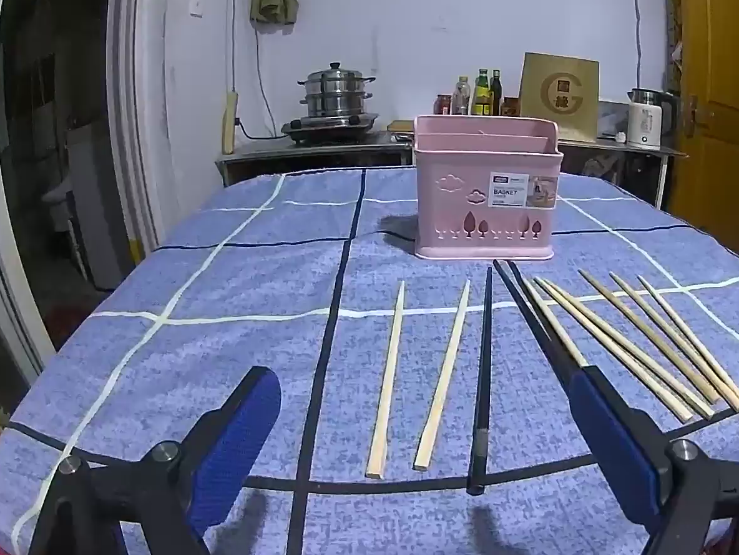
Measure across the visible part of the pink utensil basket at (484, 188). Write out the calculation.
Real span ≈ 14.0 cm
Edges: (416, 187), (557, 188)
Span in the image = √((557 − 416)² + (188 − 187)²) = 141 px
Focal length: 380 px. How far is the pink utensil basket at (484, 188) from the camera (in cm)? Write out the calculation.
Depth = focal length × real span / span in the image = 380 × 14.0 / 141 = 37.7 cm
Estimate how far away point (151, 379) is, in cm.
20.7
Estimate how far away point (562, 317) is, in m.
0.289
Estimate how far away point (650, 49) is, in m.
1.476
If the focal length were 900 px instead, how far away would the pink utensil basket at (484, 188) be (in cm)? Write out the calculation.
Depth = focal length × real span / span in the image = 900 × 14.0 / 141 = 89.4 cm
